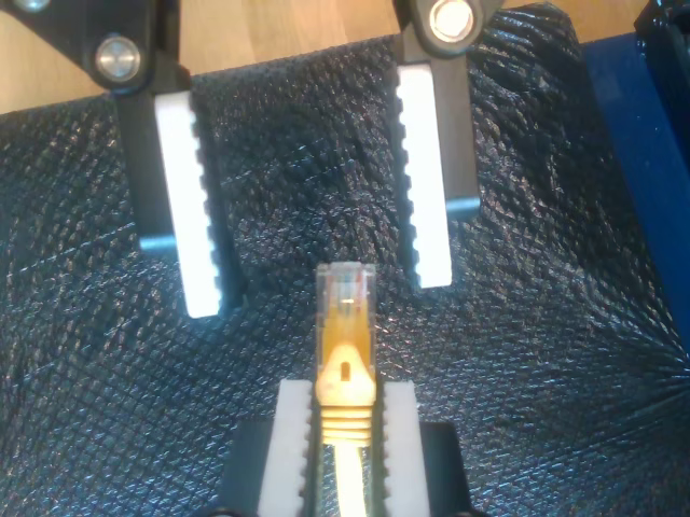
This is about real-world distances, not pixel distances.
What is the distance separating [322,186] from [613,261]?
0.220 m

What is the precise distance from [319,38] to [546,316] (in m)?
0.330

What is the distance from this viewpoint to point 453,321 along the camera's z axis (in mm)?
467

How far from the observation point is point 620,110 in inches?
22.10

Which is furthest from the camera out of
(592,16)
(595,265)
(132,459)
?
(592,16)

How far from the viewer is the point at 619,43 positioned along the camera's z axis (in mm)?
577

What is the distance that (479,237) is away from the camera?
479 mm

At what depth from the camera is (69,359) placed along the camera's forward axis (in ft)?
1.466

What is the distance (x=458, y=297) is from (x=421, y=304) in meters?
0.028

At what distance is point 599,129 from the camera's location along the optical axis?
1.655 ft

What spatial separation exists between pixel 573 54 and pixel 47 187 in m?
0.403

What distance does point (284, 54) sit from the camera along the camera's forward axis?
607 mm

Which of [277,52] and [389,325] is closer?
[389,325]

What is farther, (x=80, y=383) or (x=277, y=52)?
(x=277, y=52)

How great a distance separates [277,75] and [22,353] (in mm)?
264

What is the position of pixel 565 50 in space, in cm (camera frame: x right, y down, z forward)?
(16.6, -16.1, 51.5)

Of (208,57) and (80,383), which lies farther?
(208,57)

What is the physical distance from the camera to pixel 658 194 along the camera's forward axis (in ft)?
1.787

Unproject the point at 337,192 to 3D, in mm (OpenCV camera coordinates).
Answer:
(-11, -47, 477)

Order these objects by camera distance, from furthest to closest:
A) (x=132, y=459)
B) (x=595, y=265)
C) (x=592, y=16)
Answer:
(x=592, y=16) > (x=595, y=265) > (x=132, y=459)

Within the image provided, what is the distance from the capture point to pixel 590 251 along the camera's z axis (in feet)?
1.585

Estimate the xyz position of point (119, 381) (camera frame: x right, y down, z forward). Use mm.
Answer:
(-158, 85, 446)

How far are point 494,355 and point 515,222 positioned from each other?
0.325ft
